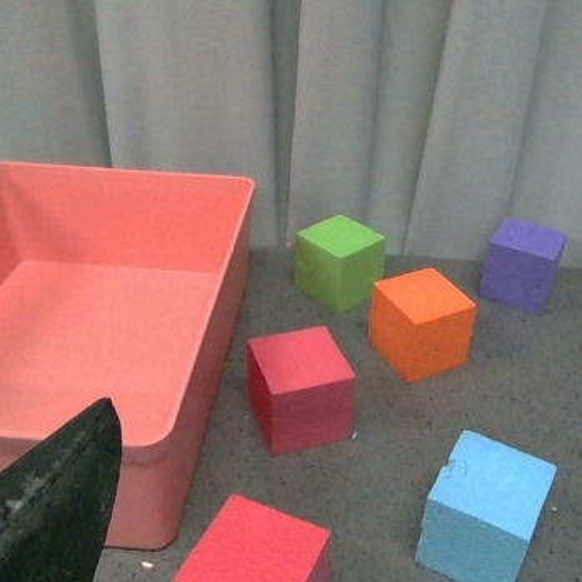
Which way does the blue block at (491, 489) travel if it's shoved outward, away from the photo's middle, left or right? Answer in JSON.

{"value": "right"}

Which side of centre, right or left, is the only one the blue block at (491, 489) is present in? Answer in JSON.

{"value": "right"}

